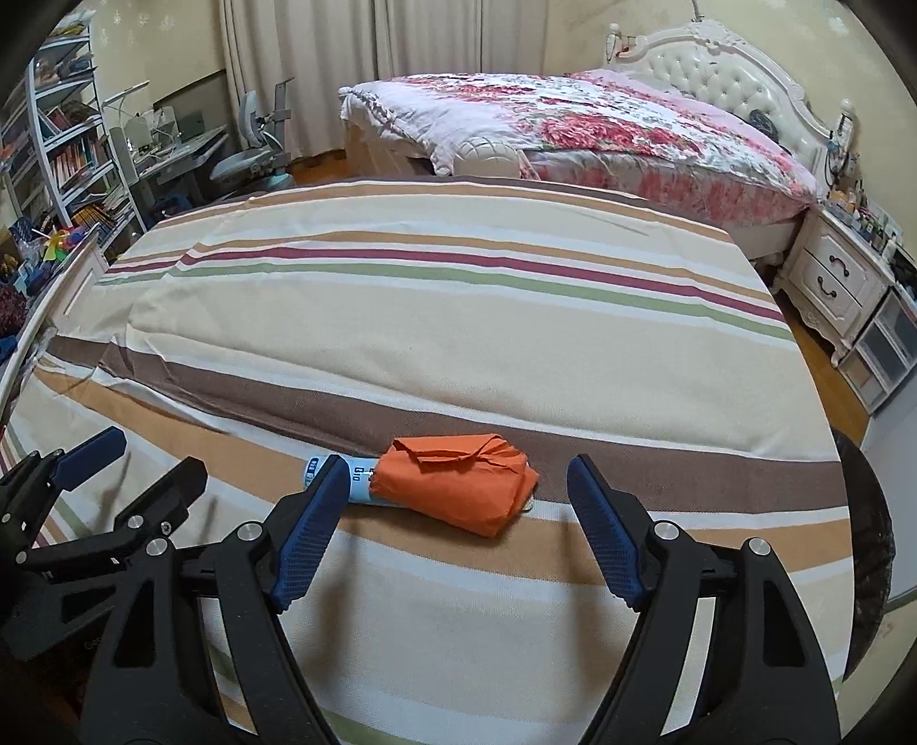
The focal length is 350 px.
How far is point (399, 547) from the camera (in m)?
0.119
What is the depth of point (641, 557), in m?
0.065
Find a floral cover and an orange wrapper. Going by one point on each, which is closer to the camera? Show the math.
Floral cover: at (596, 128), depth ~ 50.2 cm
Orange wrapper: at (473, 482), depth ~ 11.7 cm
Comparison: 11.7 < 50.2
Closer: orange wrapper
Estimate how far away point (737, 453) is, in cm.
13.0
